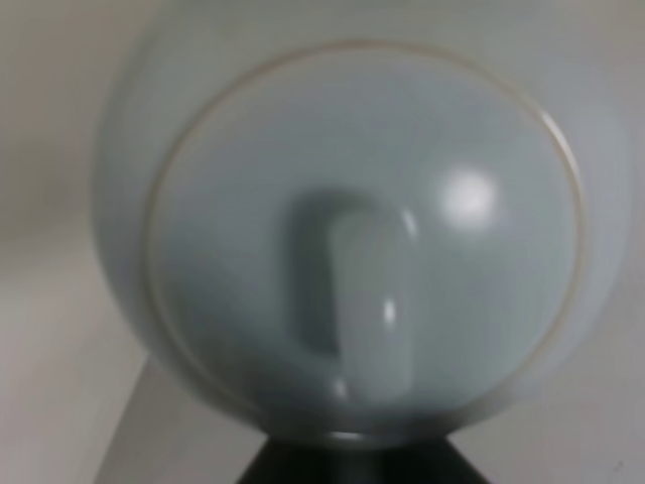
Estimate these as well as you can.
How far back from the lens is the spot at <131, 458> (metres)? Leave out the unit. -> 0.332
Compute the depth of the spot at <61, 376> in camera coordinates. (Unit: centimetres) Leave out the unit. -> 26.5
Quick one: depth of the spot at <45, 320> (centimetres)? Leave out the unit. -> 23.1
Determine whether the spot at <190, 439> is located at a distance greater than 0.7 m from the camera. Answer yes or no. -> no
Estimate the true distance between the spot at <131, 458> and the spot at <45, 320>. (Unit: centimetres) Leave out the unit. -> 13.3
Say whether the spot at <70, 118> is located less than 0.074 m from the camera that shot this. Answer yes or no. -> no
